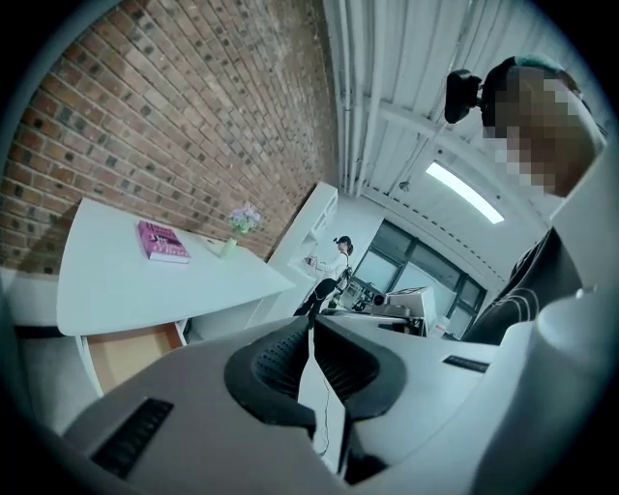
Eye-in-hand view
Operator: Next: the surface at x=362, y=198 or the surface at x=326, y=166, which is closer to the camera? Tell me briefly.
Robot: Going with the surface at x=326, y=166.
Operator: For this image, determine the depth of the surface at x=377, y=248. Answer in a sentence.
Robot: I'd estimate 11 feet.
Operator: From the camera's point of view, is the surface at x=418, y=268 or the surface at x=389, y=303 farther away? Answer in a sentence.
Robot: The surface at x=418, y=268 is the more distant one.
Operator: I want to know how far the surface at x=383, y=240 is from the camera. Tell me briefly.
Robot: Close to 11 feet.
Operator: distance camera the surface at x=388, y=202
Tell me briefly.
Robot: Somewhere near 11 feet.
